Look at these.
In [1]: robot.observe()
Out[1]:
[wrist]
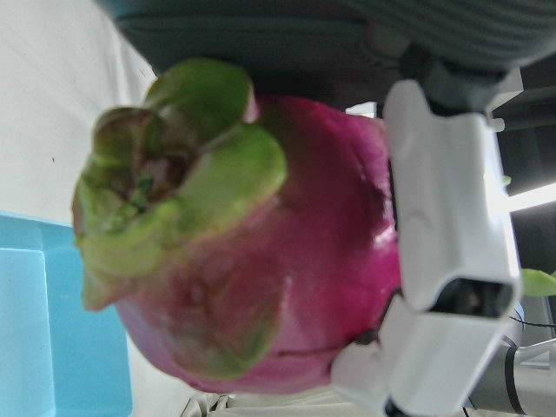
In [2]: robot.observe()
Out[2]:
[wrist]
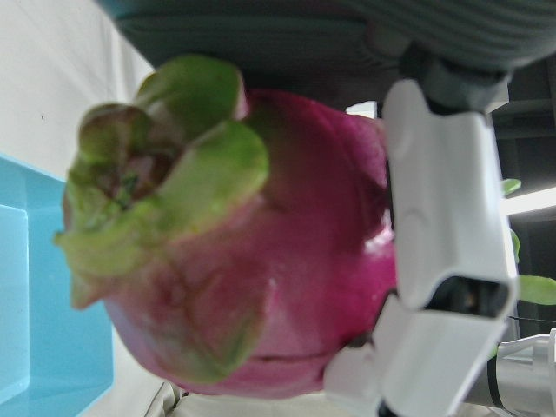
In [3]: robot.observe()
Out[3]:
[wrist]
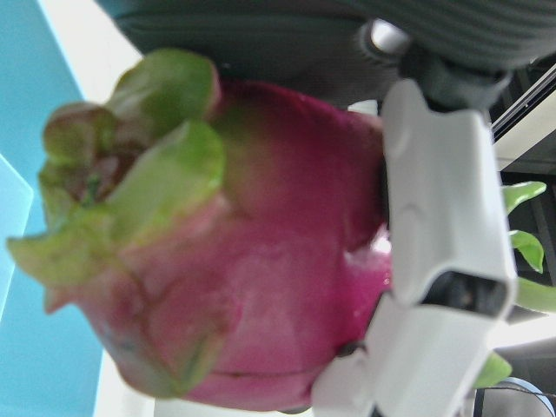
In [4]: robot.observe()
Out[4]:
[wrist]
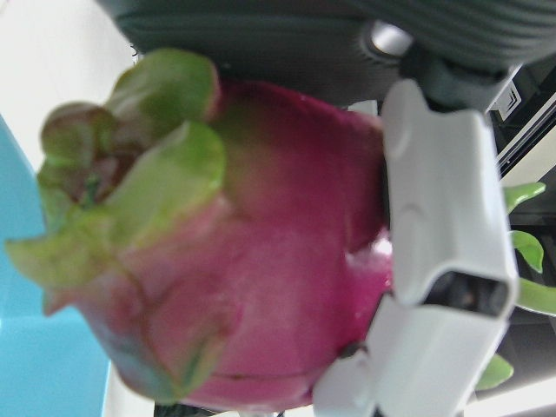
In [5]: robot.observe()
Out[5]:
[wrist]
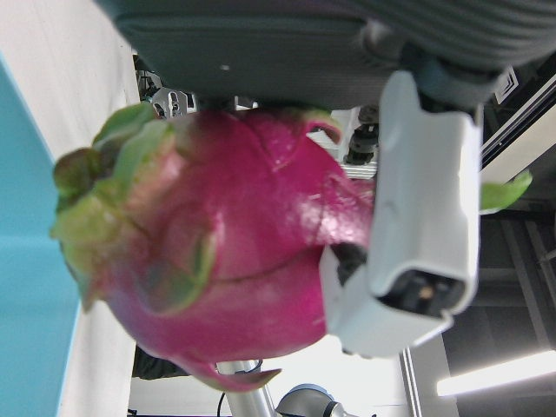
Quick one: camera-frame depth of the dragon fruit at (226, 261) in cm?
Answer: 9.7 centimetres
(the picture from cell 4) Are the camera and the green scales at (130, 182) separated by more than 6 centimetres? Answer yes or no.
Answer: Yes
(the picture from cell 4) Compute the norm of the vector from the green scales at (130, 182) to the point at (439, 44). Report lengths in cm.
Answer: 6.3 centimetres
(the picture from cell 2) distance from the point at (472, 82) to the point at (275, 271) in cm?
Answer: 5.3 centimetres
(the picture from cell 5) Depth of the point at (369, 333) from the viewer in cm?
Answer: 8.6 centimetres
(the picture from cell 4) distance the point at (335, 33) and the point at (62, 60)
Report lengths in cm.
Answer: 53.7 centimetres
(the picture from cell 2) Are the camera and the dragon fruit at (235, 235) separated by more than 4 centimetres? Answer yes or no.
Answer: Yes
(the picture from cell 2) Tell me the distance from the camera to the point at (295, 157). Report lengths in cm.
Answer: 8.9 centimetres
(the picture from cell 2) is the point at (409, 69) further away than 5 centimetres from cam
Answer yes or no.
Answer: Yes
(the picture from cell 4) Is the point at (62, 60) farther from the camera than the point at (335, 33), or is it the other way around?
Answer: The point at (62, 60)
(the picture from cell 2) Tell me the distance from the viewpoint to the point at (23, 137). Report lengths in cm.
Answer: 52.6 centimetres
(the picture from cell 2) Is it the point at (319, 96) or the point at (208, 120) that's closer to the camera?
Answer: The point at (208, 120)
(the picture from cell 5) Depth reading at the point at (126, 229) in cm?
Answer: 9.8 centimetres
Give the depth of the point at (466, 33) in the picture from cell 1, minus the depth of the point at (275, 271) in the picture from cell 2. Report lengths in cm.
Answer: -2.3 centimetres
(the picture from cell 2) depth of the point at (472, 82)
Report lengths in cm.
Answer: 7.2 centimetres
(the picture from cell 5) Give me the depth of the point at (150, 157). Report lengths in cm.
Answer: 9.6 centimetres
